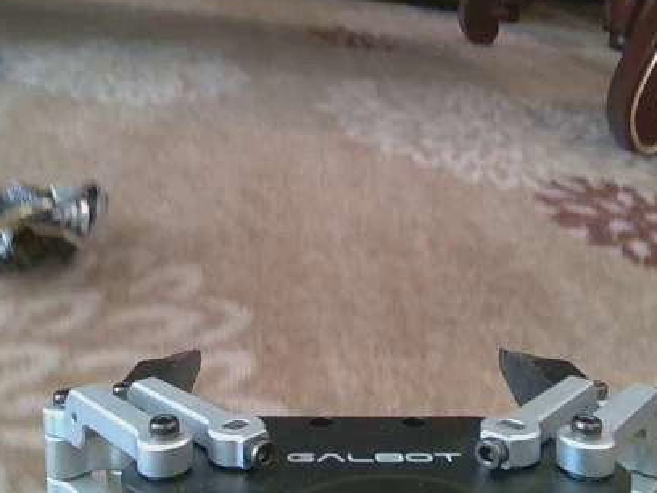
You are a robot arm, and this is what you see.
Question: The scrap at pixel <28, 227> is less than 80 centimeters from camera, true? Reply YES or NO.
Answer: YES.

Question: Compute the depth of the surface at <36, 213> in camera coordinates. Report lengths in cm. Leave out the unit.
Answer: 40.2

Question: Could you work out the distance between the surface at <36, 213> and the surface at <509, 92>? Report lengths in cm. Leave out the unit.
Answer: 86.8

Question: How far away does the surface at <79, 210> sit from the point where this was shot? Report lengths in cm. Leave out the unit.
Answer: 40.5

